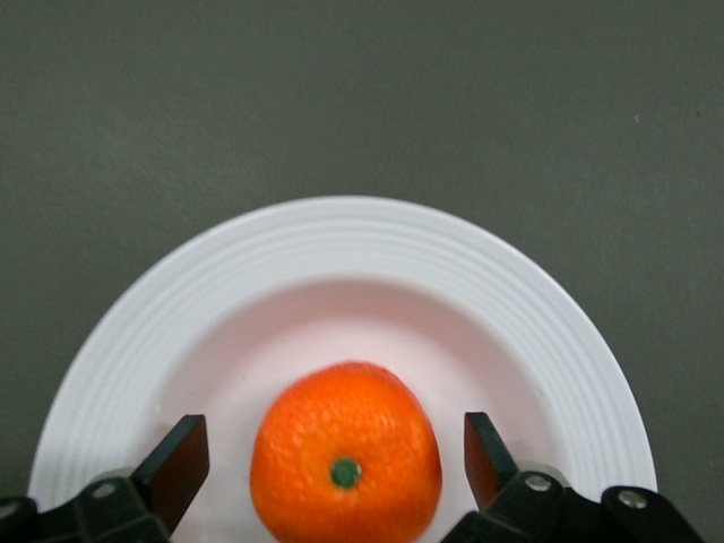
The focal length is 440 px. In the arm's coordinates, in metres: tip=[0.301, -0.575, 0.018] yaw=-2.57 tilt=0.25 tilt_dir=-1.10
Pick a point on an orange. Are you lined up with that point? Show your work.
Orange: pixel (345, 460)
Where the gripper would land: (337, 442)
Error right in the image ≈ 0.004 m
Error up in the image ≈ 0.001 m
Image right, in the arm's axes = (cos(yaw), sin(yaw)) = (cos(-2.57), sin(-2.57)) = (-0.841, -0.541)
Image up, in the arm's axes = (-sin(yaw), cos(yaw)) = (0.541, -0.841)
Move = error right × image right + error up × image up = 0.004 × (-0.841, -0.541) + 0.001 × (0.541, -0.841) = (-0.003, -0.003) m
Target = tip + move = (0.301, -0.575) + (-0.003, -0.003) = (0.298, -0.578) m
Distance to move = √((-0.003)² + (-0.003)²) = 0.004 m
Lined up (within 0.02 m)? 0.004 < 0.02, so yes
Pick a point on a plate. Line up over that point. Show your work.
Plate: pixel (298, 287)
Where the gripper would land: (337, 442)
Error right in the image ≈ -0.015 m
Error up in the image ≈ 0.060 m
Image right, in the arm's axes = (cos(yaw), sin(yaw)) = (cos(-2.57), sin(-2.57)) = (-0.841, -0.541)
Image up, in the arm's axes = (-sin(yaw), cos(yaw)) = (0.541, -0.841)
Move = error right × image right + error up × image up = -0.015 × (-0.841, -0.541) + 0.060 × (0.541, -0.841) = (0.045, -0.042) m
Target = tip + move = (0.301, -0.575) + (0.045, -0.042) = (0.346, -0.617) m
Distance to move = √(0.045² + (-0.042)²) = 0.062 m
Lined up already (within 0.02 m)? 0.062 ≥ 0.02, so no
